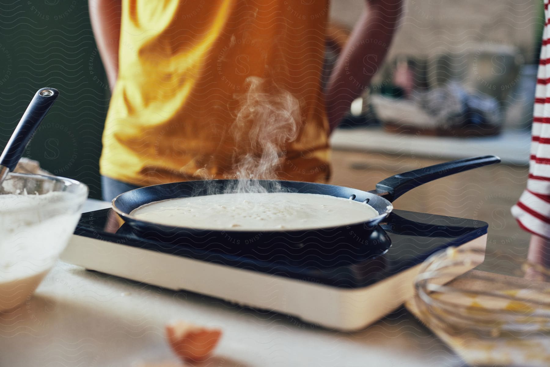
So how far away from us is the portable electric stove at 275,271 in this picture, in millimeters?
621 millimeters or so.
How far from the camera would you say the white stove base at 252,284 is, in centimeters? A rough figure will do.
Its depth is about 63 centimeters.
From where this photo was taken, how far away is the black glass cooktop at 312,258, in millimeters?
Depth: 641 millimeters.
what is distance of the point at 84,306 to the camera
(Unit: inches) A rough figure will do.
26 inches from the camera.
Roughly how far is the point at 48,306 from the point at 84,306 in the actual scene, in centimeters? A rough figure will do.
Around 3 centimeters.
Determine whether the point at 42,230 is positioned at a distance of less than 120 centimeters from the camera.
yes
